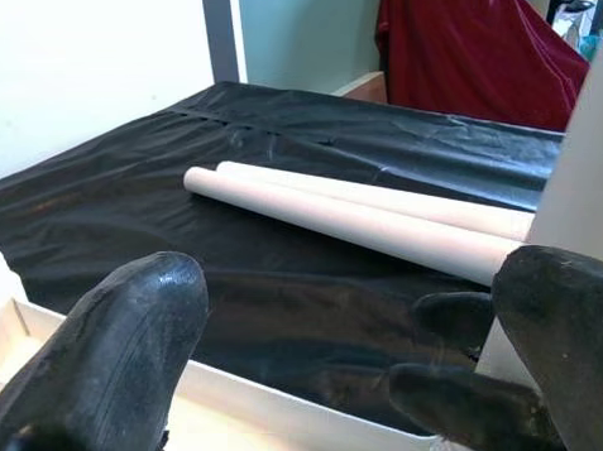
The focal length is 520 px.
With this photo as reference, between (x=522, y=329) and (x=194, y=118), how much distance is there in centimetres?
75.4

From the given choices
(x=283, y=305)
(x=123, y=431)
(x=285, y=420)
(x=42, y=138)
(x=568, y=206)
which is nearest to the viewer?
(x=123, y=431)

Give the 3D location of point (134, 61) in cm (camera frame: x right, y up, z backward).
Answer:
(-29.2, 28.8, -92.1)

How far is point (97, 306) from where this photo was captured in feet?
0.233

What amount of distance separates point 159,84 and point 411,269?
0.749 metres

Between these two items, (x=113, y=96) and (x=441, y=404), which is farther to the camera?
(x=113, y=96)

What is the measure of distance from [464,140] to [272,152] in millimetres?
238

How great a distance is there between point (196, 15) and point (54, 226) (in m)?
0.676

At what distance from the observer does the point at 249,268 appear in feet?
1.278

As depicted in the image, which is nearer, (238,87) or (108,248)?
(108,248)

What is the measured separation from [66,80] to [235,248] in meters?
0.572

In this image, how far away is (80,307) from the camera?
0.072m

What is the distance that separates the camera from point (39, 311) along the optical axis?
0.996ft

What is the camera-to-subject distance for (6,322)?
30.1cm

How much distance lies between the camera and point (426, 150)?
614 mm

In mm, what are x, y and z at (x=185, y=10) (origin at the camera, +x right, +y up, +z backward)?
(-218, 404, -991)

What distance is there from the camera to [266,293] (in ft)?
1.169

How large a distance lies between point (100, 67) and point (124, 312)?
0.900 meters

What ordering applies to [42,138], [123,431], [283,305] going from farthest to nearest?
[42,138]
[283,305]
[123,431]

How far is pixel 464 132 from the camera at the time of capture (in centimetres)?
65.5

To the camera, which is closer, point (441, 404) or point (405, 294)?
point (441, 404)

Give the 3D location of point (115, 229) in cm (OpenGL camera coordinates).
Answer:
(-16.5, -0.4, -46.1)

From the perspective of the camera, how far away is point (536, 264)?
0.087 m
